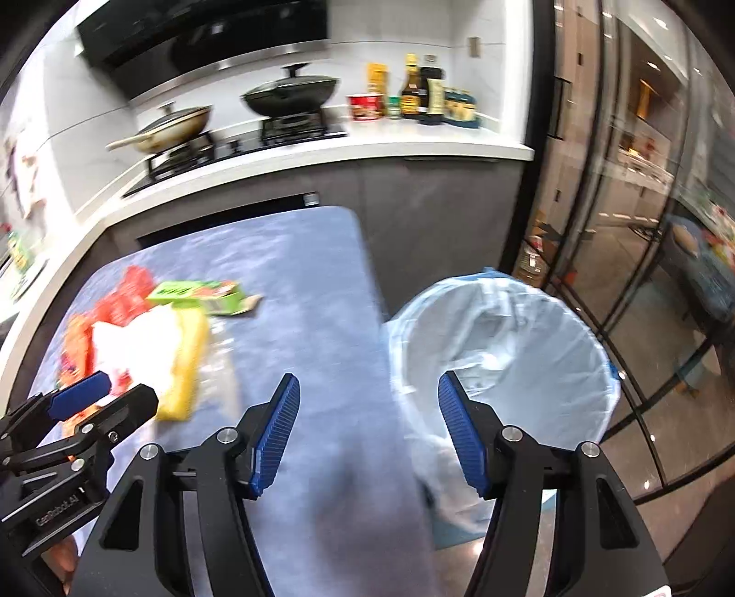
depth from camera for the point at (384,542)
Reply in plain English.
It's 15.2 cm away.

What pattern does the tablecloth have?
Mottled, cloudy blue-grey

Is the point at (335,309) nearer to the camera than the pale blue bag at (506,354), or the other way round? Reply in plain English.
Going with the point at (335,309).

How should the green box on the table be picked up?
Grip it gently across its narrow sides so that it doesn't get crushed.

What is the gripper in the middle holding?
It isn't holding anything; its jaws are open and empty.

